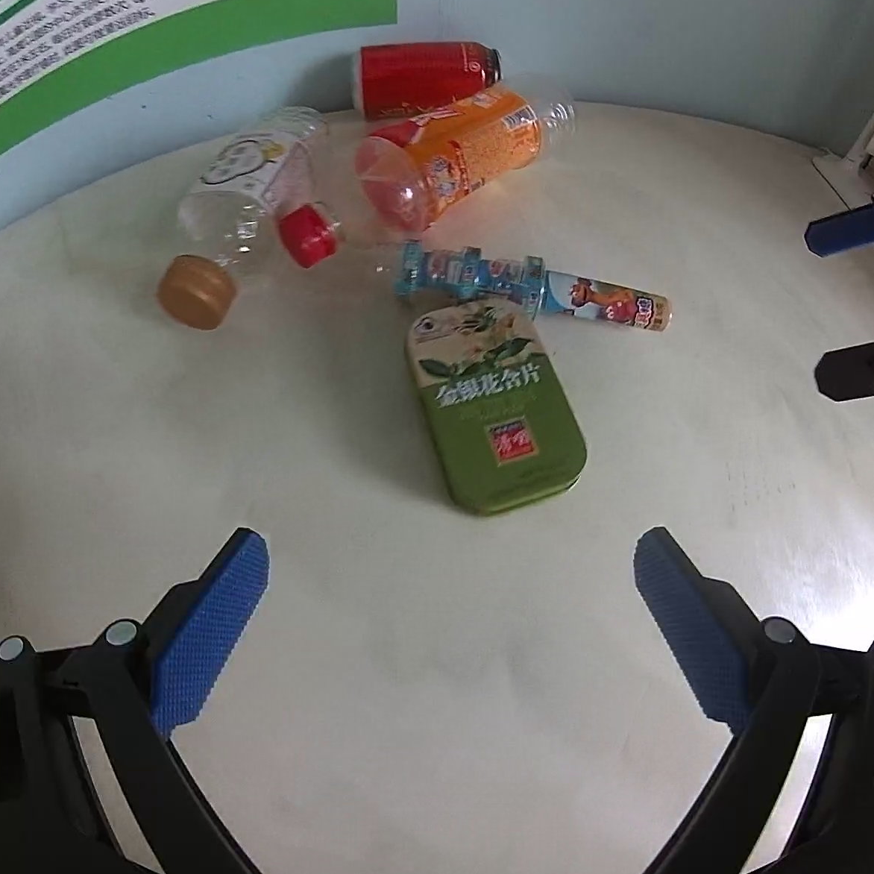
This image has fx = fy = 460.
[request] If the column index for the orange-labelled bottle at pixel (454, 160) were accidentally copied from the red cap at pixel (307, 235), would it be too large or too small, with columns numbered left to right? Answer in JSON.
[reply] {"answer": "too small"}
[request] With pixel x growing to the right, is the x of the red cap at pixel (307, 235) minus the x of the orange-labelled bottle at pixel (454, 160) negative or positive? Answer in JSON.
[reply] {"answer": "negative"}
